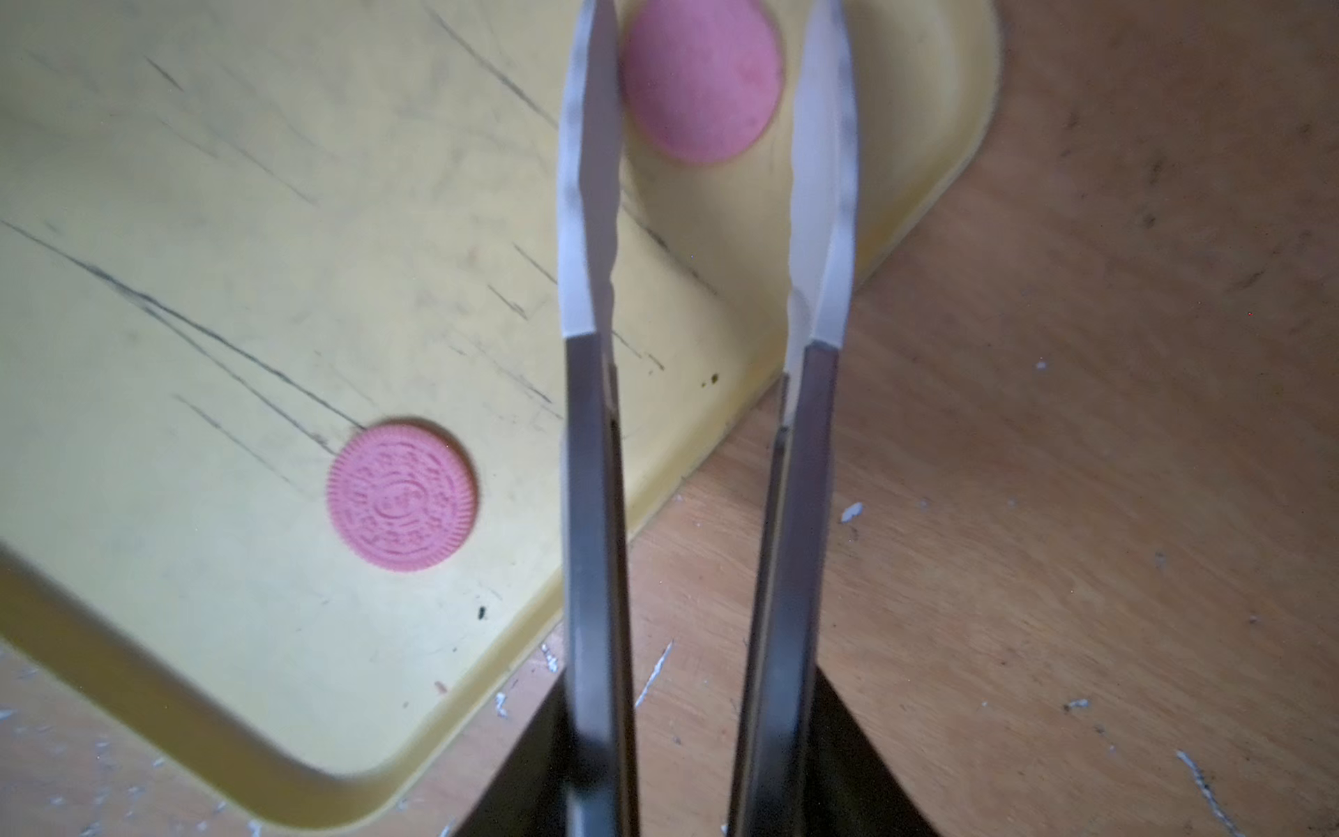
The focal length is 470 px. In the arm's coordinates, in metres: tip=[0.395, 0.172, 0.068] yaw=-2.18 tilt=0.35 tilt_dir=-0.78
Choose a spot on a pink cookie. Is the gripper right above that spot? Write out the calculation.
Pink cookie: at (402, 497)
Going straight down, the gripper lands at: (669, 561)
Error right in the image ≈ -0.081 m
Error up in the image ≈ 0.022 m
Image right, in the arm's axes = (cos(yaw), sin(yaw)) = (cos(-2.18), sin(-2.18)) = (-0.572, -0.820)
Image up, in the arm's axes = (-sin(yaw), cos(yaw)) = (0.820, -0.572)
Move = error right × image right + error up × image up = -0.081 × (-0.572, -0.820) + 0.022 × (0.820, -0.572) = (0.064, 0.054) m
Goal = tip + move = (0.395, 0.172) + (0.064, 0.054) = (0.459, 0.226) m
Distance to move = √(0.064² + 0.054²) = 0.084 m
Lined up (within 0.02 m)? 0.084 ≥ 0.02, so no
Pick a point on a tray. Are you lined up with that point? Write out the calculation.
Tray: at (217, 217)
Going straight down, the gripper lands at: (669, 561)
Error right in the image ≈ -0.125 m
Error up in the image ≈ 0.096 m
Image right, in the arm's axes = (cos(yaw), sin(yaw)) = (cos(-2.18), sin(-2.18)) = (-0.572, -0.820)
Image up, in the arm's axes = (-sin(yaw), cos(yaw)) = (0.820, -0.572)
Move = error right × image right + error up × image up = -0.125 × (-0.572, -0.820) + 0.096 × (0.820, -0.572) = (0.150, 0.048) m
Goal = tip + move = (0.395, 0.172) + (0.150, 0.048) = (0.545, 0.220) m
Distance to move = √(0.150² + 0.048²) = 0.157 m
Lined up (within 0.02 m)? 0.157 ≥ 0.02, so no
